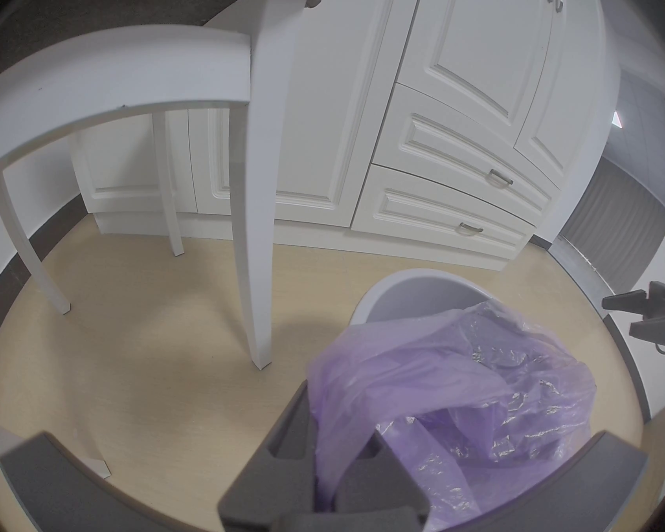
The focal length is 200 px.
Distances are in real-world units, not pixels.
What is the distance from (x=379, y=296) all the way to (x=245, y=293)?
0.12 meters

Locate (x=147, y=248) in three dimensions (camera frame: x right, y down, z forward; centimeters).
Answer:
(-50.2, -5.3, 43.1)

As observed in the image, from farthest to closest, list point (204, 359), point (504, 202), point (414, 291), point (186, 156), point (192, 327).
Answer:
point (504, 202)
point (186, 156)
point (192, 327)
point (204, 359)
point (414, 291)

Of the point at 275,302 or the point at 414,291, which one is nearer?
the point at 414,291

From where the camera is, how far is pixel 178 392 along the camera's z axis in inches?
9.18

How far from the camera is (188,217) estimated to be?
1.505 feet

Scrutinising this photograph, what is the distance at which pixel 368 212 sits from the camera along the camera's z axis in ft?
1.71

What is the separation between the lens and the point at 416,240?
2.022 ft

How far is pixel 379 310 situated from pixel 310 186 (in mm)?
377

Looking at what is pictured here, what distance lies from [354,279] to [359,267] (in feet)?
0.18

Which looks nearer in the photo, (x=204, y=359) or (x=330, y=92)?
(x=204, y=359)

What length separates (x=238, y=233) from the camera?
14.4cm

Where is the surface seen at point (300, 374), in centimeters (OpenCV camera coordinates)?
(-5.4, 18.4, 31.7)

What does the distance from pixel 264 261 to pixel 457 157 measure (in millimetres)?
531

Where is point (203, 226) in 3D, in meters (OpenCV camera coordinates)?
(-0.346, -0.111, 0.485)

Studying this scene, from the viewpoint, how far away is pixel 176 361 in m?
0.27

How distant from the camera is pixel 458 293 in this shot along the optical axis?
0.21 metres

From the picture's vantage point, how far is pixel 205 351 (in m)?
0.30

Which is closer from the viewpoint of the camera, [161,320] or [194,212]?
[161,320]

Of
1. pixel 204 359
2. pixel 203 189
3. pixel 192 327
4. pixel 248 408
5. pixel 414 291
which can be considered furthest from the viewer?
pixel 203 189

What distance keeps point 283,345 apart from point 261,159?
0.32 meters

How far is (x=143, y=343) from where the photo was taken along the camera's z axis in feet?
0.88

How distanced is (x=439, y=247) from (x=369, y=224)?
0.938 ft
